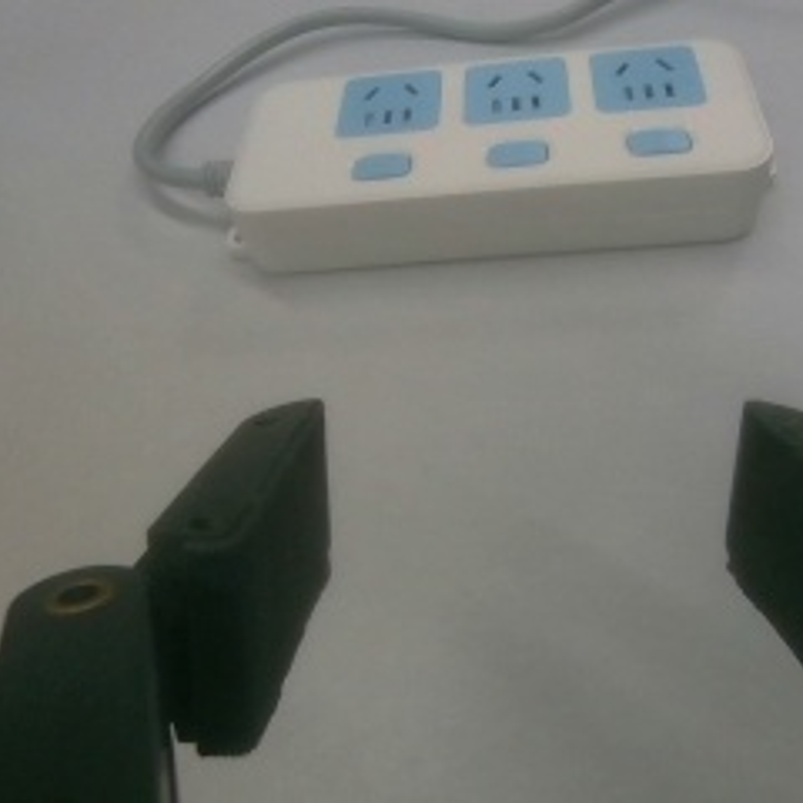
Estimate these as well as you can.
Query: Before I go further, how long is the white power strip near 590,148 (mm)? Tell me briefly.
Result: Best guess, 163 mm.
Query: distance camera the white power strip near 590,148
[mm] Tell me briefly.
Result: 218 mm.
